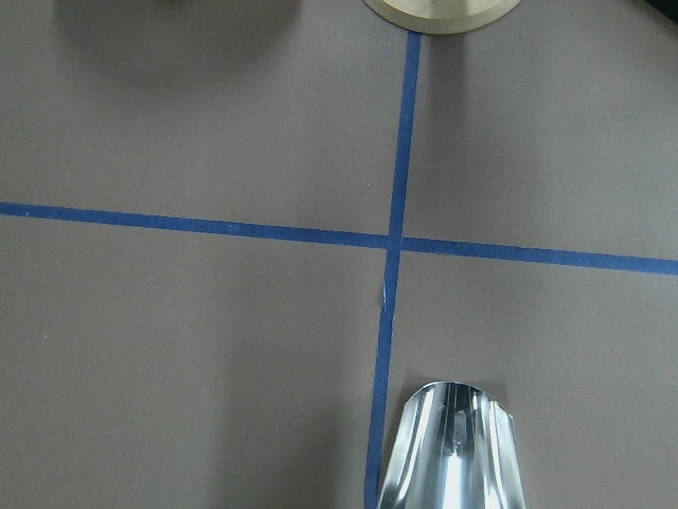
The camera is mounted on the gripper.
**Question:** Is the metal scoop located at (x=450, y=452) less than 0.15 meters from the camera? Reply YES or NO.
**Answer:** NO.

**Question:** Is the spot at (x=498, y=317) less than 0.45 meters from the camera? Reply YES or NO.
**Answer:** YES.

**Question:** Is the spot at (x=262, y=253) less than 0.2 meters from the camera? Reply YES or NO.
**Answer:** NO.

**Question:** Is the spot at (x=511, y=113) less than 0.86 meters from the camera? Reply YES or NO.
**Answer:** YES.

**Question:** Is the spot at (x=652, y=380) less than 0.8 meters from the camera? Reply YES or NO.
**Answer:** YES.

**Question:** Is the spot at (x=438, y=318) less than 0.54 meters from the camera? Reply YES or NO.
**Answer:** YES.

